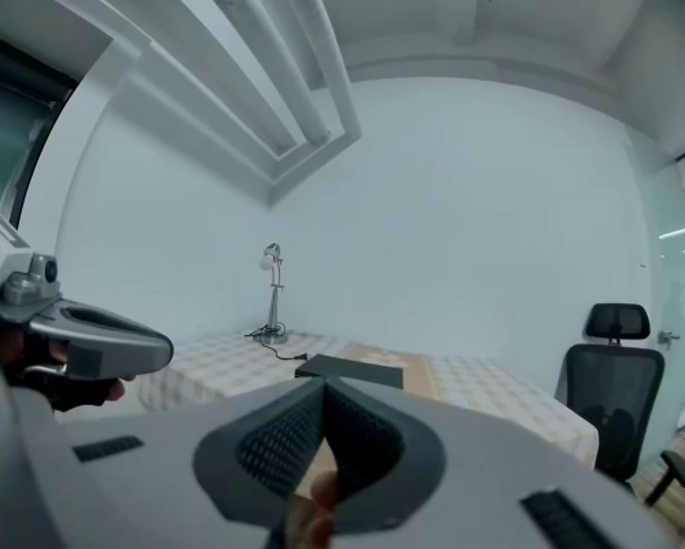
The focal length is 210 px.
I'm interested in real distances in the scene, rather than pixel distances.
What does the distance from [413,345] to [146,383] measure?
1.04m

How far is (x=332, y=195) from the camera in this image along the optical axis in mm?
1070

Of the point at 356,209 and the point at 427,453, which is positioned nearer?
the point at 427,453

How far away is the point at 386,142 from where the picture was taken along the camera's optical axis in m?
1.03

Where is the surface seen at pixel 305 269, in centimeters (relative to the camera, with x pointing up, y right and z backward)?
(2.5, -19.3, -106.4)

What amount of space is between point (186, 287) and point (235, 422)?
84.9 centimetres

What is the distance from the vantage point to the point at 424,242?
0.93 metres

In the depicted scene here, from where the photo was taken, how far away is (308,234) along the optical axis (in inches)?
42.60

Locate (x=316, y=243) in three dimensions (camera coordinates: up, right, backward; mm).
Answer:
(162, -135, -1063)

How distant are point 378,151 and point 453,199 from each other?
1.555ft

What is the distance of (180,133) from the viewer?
22.85 inches

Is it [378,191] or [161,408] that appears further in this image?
[378,191]

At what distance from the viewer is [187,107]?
1.901 feet

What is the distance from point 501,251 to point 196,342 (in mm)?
1352

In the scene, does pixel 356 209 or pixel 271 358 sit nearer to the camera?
pixel 271 358

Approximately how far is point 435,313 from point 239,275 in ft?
3.14

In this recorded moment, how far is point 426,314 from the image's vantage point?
0.89 meters

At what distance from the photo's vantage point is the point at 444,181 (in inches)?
36.65

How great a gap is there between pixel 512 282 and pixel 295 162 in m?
1.33

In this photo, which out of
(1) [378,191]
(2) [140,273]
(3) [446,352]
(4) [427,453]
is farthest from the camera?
(1) [378,191]

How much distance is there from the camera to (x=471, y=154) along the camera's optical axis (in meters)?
0.91

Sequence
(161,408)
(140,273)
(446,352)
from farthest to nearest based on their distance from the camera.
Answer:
(446,352) → (140,273) → (161,408)

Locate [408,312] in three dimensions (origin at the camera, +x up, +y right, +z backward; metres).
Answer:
(-0.171, 0.301, -0.915)
